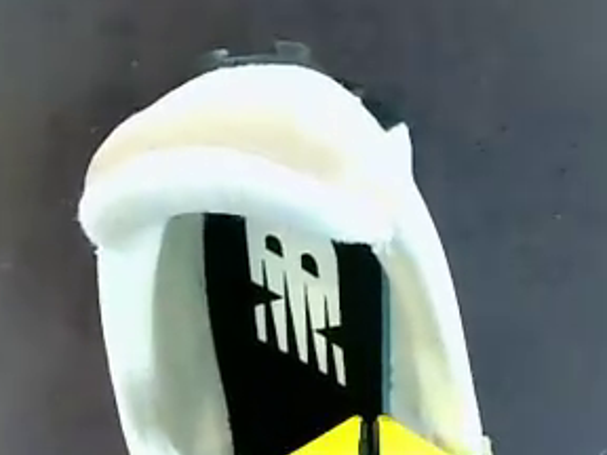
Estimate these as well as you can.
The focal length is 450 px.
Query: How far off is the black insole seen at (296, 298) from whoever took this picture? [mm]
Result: It's about 129 millimetres away.
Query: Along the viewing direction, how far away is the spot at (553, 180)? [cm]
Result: 16.4 centimetres or so.
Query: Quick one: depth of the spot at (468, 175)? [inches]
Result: Roughly 6.6 inches from the viewpoint.
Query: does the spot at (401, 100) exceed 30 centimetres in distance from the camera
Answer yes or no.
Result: No
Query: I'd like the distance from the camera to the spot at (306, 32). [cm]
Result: Around 16.3 centimetres.
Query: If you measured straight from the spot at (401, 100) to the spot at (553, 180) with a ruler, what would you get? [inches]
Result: 2.8 inches
